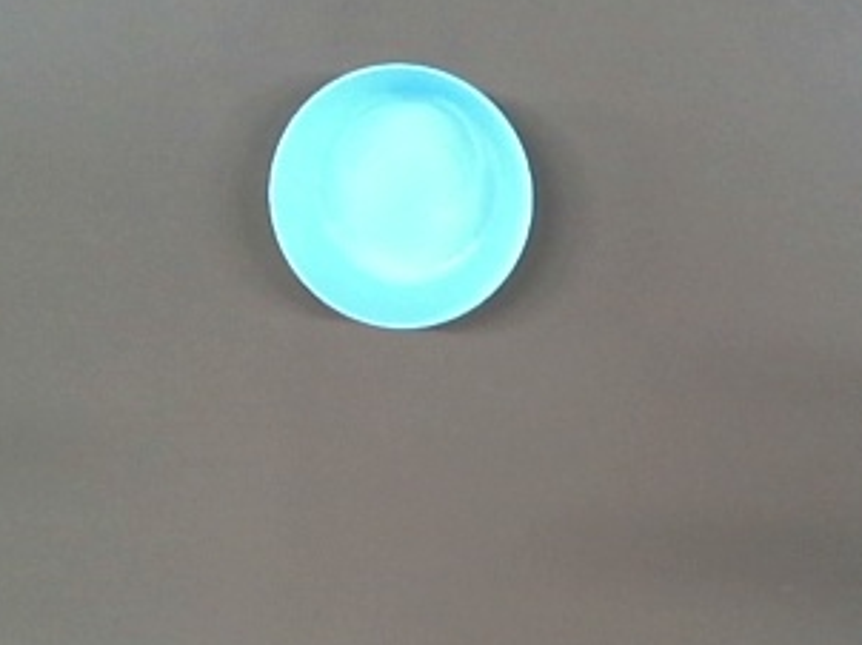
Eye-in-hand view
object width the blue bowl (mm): 121
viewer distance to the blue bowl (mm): 539
